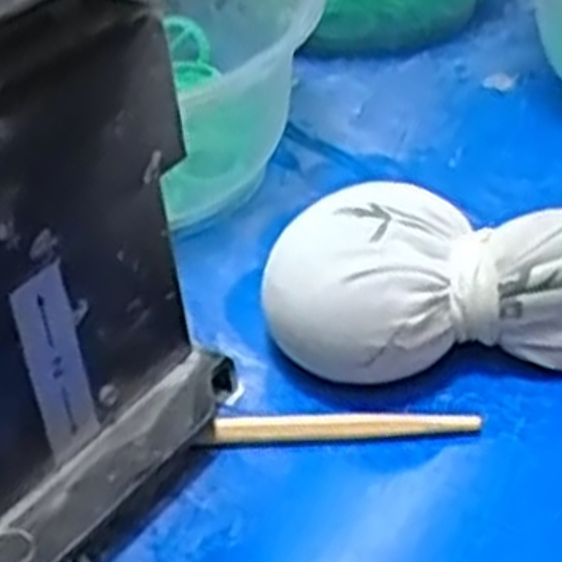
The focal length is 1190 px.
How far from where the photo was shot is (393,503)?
0.282 m

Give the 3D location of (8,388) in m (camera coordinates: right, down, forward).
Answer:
(-0.059, 0.023, 0.258)

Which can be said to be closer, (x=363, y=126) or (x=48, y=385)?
(x=48, y=385)

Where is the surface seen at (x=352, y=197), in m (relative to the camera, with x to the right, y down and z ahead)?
(0.019, -0.022, 0.320)

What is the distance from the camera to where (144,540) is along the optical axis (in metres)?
0.280

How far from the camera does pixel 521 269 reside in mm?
294

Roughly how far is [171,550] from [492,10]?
284 millimetres

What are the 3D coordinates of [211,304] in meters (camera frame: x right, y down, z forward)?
(-0.020, 0.007, 0.349)

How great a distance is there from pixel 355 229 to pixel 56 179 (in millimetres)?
92

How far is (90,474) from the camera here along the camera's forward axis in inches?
10.91

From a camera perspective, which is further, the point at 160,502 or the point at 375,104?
the point at 375,104

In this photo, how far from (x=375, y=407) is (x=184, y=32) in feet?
0.593

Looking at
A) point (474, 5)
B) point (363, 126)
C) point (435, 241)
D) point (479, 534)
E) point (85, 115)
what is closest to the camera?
point (85, 115)

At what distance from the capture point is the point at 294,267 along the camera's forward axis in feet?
1.000

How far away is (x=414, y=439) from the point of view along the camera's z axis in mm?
296

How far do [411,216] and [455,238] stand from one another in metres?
0.013

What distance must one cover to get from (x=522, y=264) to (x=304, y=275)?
0.055m

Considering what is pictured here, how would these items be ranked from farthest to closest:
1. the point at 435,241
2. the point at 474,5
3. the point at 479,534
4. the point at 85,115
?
the point at 474,5
the point at 435,241
the point at 479,534
the point at 85,115

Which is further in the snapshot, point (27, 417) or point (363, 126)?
point (363, 126)

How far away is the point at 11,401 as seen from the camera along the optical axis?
10.22 inches

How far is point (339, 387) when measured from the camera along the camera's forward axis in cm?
31.0

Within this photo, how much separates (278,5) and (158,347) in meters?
0.149

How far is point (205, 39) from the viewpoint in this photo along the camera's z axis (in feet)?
1.394
